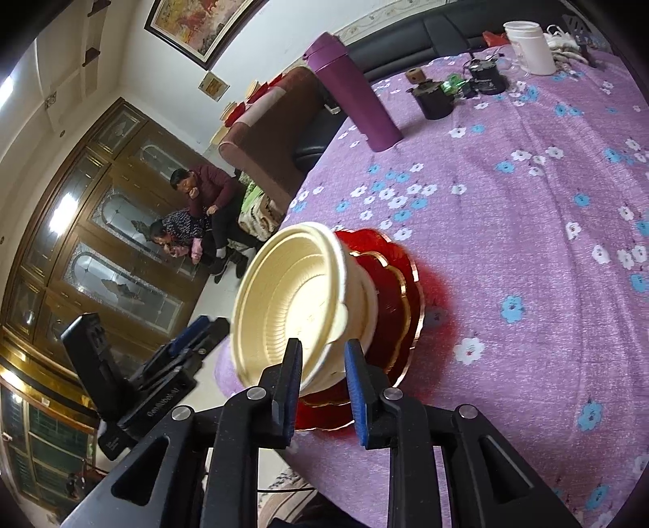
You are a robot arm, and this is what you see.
* **the spot at pixel <198, 258> distance from lens:** 2.22 metres
* **the spot at pixel <165, 317> depth (from camera):** 2.63 metres
* **measured depth of the spot at pixel <211, 420>:** 0.07 metres
* **the spot at pixel <328, 314> vs the spot at pixel <161, 330> closest:** the spot at pixel <328, 314>
* **which nearer the spot at pixel <188, 306> vs the spot at pixel <321, 88>:** the spot at pixel <321, 88>
